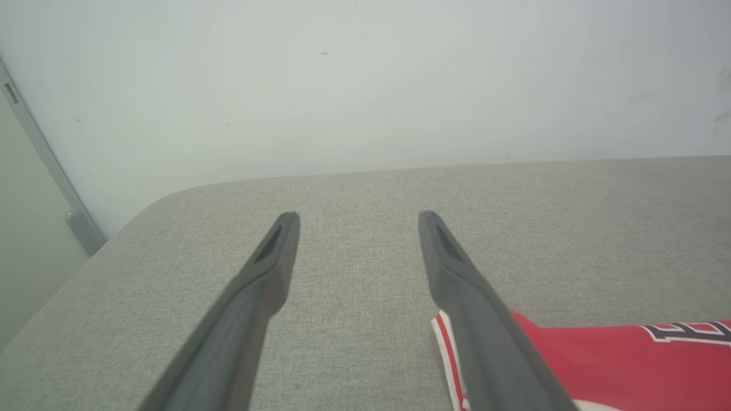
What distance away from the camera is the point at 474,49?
52.6 cm

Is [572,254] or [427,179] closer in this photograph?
[572,254]

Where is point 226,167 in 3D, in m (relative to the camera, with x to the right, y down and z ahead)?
(-0.298, -0.082, 0.654)

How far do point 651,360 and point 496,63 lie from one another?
509 millimetres

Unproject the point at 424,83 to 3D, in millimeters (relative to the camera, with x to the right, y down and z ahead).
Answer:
(113, -230, 557)

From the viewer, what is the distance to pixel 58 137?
2.015 feet

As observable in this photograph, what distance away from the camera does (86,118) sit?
23.29 inches

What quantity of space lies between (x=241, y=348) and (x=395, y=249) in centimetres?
24.5

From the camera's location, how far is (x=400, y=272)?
0.908ft

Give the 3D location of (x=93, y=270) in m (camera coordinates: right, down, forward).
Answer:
(-0.305, 0.073, 0.335)

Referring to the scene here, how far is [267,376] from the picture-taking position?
207mm

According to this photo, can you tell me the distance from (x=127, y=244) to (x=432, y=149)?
1.743ft

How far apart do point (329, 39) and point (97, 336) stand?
1.667ft

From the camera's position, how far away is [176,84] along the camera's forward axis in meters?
0.557

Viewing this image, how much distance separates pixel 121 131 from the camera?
0.608 metres

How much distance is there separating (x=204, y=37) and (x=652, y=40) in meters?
0.811

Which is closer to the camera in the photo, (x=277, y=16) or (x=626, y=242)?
(x=626, y=242)

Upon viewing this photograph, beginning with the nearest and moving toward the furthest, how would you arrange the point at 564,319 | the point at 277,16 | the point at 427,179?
the point at 564,319 < the point at 427,179 < the point at 277,16

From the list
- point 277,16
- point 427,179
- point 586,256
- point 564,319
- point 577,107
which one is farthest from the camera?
point 577,107

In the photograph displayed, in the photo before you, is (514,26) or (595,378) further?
(514,26)

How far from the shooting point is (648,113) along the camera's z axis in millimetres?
587

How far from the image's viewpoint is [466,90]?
564 mm

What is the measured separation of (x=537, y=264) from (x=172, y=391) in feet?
0.956
